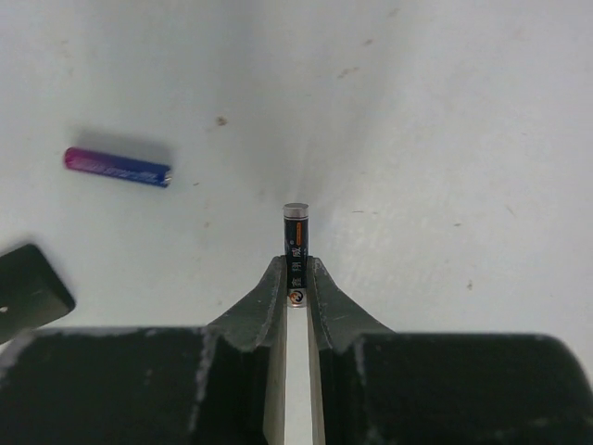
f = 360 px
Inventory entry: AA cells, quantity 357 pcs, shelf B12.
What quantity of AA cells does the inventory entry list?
The entry lists 357 pcs of AA cells.
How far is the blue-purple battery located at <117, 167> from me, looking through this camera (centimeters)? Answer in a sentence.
The camera is separated from the blue-purple battery located at <117, 167> by 15.2 cm.
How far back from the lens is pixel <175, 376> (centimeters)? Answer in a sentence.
In this image, the depth of pixel <175, 376> is roughly 3.3 cm.
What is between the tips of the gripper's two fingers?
A small black cylinder with a silvery end is between the fingertips.
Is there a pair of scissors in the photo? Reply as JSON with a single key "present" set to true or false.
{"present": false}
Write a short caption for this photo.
A gripper works above a scuffed, pale surface with a few small items on it.
